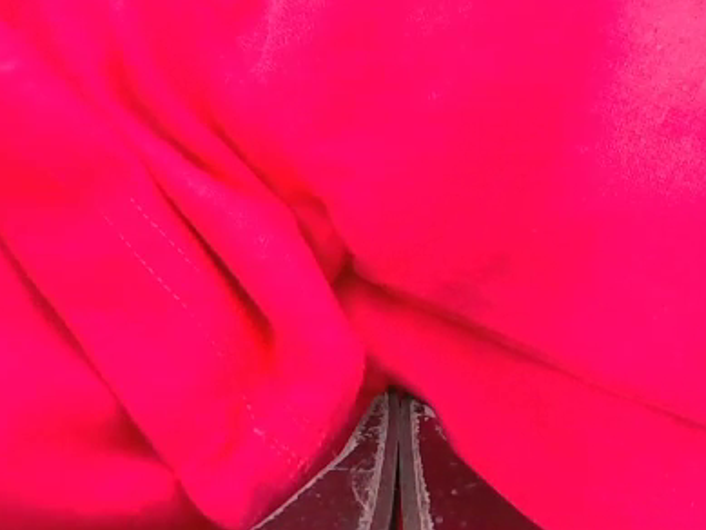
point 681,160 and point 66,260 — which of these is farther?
point 66,260

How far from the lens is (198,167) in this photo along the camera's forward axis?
14.1 cm

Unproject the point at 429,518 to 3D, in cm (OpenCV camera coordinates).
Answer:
(0.9, 3.0, 8.2)

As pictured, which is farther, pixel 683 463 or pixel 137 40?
pixel 137 40

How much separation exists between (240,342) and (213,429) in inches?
0.69

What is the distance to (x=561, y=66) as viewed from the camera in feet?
0.401

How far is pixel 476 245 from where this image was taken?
12.7cm

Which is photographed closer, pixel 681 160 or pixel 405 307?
pixel 681 160

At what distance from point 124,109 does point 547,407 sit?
9.9 centimetres

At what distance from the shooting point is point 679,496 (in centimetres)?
11.9

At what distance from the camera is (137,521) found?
0.444 ft

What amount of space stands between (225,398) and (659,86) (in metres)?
0.096

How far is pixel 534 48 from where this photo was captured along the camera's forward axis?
124 mm

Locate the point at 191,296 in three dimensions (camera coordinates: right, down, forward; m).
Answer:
(-0.030, 0.006, 0.138)

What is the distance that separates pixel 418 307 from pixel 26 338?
0.247ft

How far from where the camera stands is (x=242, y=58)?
0.137 metres

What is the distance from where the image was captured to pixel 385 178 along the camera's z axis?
0.131 meters

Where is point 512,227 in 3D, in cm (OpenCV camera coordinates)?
(2.8, -0.7, 12.5)

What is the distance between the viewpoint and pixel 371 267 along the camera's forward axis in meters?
0.134

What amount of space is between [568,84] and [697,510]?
78mm

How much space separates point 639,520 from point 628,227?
0.053 meters
